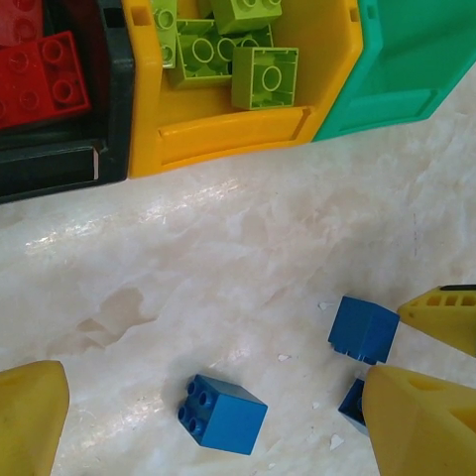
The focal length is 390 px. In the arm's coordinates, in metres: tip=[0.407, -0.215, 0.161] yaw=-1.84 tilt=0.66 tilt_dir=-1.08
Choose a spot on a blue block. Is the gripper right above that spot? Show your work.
Blue block: pixel (222, 416)
Where the gripper would land: (89, 297)
Error right in the image ≈ 0.069 m
Error up in the image ≈ -0.070 m
Image right, in the arm's axes = (cos(yaw), sin(yaw)) = (cos(-1.84), sin(-1.84)) = (-0.266, -0.964)
Image up, in the arm's axes = (-sin(yaw), cos(yaw)) = (0.964, -0.266)
Move = error right · image right + error up · image up = 0.069 · (-0.266, -0.964) + (-0.070) · (0.964, -0.266) = (-0.086, -0.048) m
New position = tip + move = (0.407, -0.215) + (-0.086, -0.048) = (0.321, -0.263) m
Distance to move = √((-0.086)² + (-0.048)²) = 0.098 m
Lined up (within 0.02 m)? 0.098 ≥ 0.02, so no
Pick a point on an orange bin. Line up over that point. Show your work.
Orange bin: pixel (191, 126)
Where the gripper would land: (89, 297)
Error right in the image ≈ 0.039 m
Error up in the image ≈ 0.089 m
Image right, in the arm's axes = (cos(yaw), sin(yaw)) = (cos(-1.84), sin(-1.84)) = (-0.266, -0.964)
Image up, in the arm's axes = (-sin(yaw), cos(yaw)) = (0.964, -0.266)
Move = error right · image right + error up · image up = 0.039 · (-0.266, -0.964) + 0.089 · (0.964, -0.266) = (0.075, -0.061) m
New position = tip + move = (0.407, -0.215) + (0.075, -0.061) = (0.482, -0.276) m
Distance to move = √(0.075² + (-0.061)²) = 0.097 m
Lined up before moving (within 0.02 m)? 0.097 ≥ 0.02, so no
